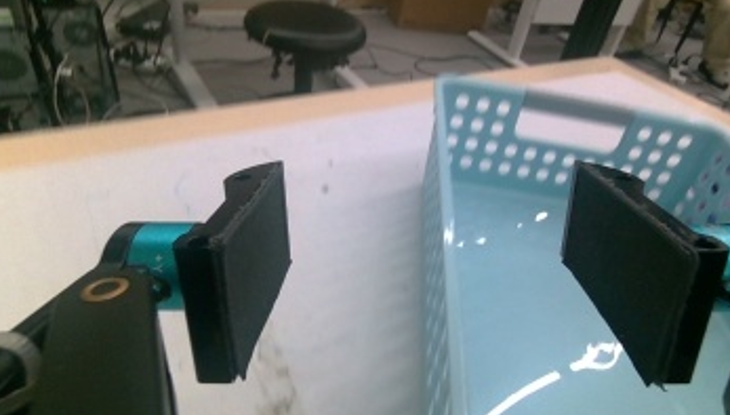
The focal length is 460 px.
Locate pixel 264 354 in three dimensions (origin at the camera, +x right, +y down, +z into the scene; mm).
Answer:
(-49, 72, 228)

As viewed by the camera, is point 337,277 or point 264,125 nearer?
point 337,277

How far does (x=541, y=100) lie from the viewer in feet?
1.020

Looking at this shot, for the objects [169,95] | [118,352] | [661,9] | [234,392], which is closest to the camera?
[118,352]

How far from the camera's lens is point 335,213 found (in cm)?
31.3

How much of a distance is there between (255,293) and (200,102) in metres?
1.540

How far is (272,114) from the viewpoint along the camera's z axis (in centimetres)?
41.5

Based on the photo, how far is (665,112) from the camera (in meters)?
0.537

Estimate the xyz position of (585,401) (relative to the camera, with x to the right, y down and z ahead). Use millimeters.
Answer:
(112, 98, 229)

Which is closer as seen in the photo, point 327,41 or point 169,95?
point 327,41

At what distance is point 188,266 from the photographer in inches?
2.86

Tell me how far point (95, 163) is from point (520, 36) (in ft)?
7.571

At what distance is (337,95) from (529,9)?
6.776 feet

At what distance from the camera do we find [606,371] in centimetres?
24.4

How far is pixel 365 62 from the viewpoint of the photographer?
207.8 cm

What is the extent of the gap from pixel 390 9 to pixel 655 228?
9.107 ft

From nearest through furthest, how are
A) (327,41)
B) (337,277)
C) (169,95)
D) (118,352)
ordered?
(118,352) < (337,277) < (327,41) < (169,95)

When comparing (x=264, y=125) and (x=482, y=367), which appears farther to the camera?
(x=264, y=125)

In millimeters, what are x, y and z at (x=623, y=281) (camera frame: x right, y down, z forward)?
(50, 14, 86)

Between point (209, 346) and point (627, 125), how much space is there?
330mm

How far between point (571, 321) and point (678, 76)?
9.619 feet

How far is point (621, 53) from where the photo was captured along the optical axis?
2.703 meters

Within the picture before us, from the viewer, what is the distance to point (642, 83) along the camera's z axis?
0.632 meters
